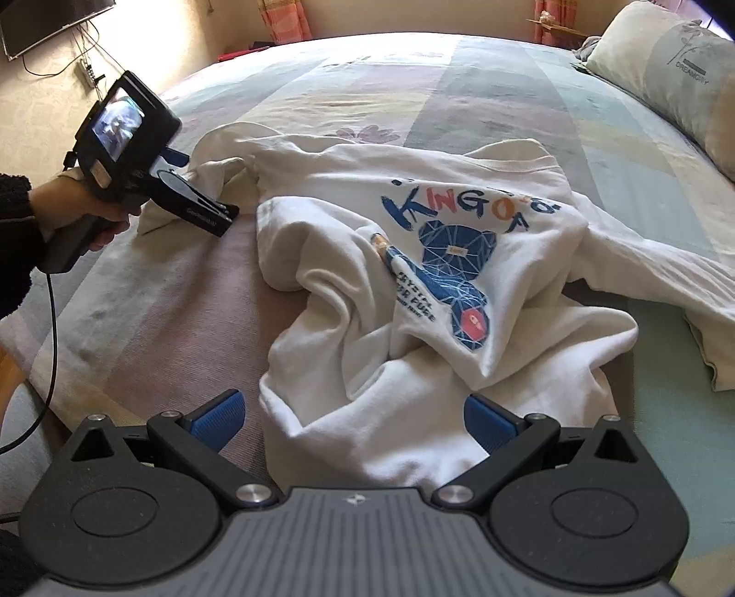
Q: the camera and the spot at (322, 383) more than 40 centimetres apart? Answer yes or no.
A: no
Q: Would the spot at (586, 236) be farther from the viewpoint than the spot at (426, 46)? Answer yes or no.
A: no
Q: Estimate depth: the spot at (602, 343). Use cm.
A: 16.3
Q: farther from camera: the spot at (173, 220) or the spot at (265, 51)?
A: spot at (265, 51)
Q: What's the as-the-crow-flies distance from the spot at (322, 383) to the spot at (173, 220)? Use cm.
A: 31.3
Q: What's the distance from my viewpoint to the spot at (398, 98)? Use cm.
A: 48.6
